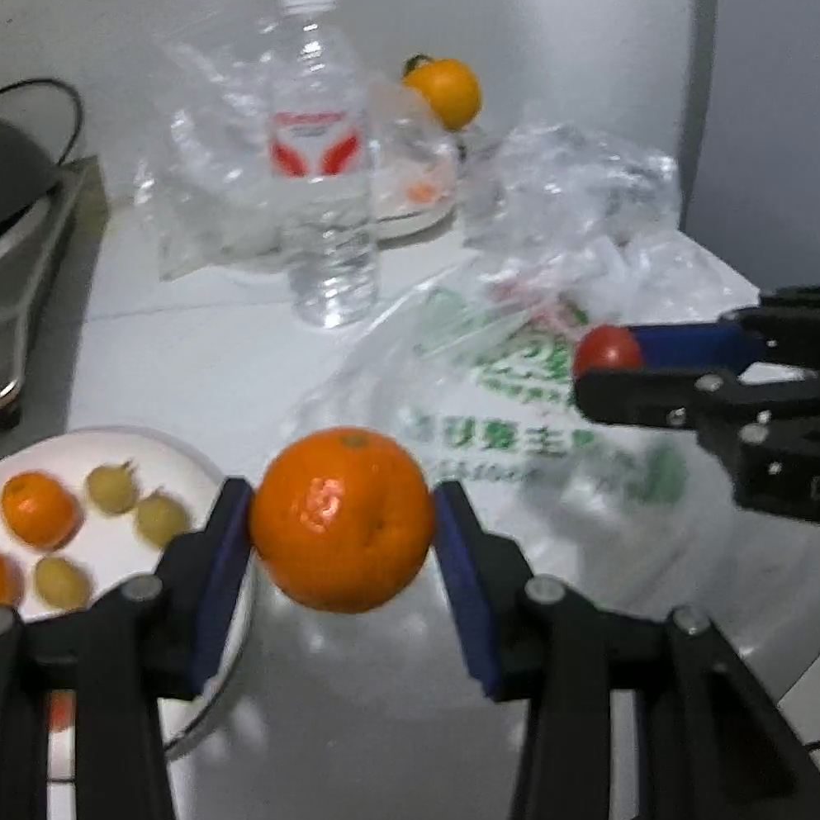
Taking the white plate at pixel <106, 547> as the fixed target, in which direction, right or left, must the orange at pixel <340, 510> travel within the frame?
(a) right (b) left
(b)
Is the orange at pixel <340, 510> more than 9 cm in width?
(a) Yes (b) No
(b)
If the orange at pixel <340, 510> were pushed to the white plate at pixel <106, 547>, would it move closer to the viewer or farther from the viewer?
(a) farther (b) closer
(a)
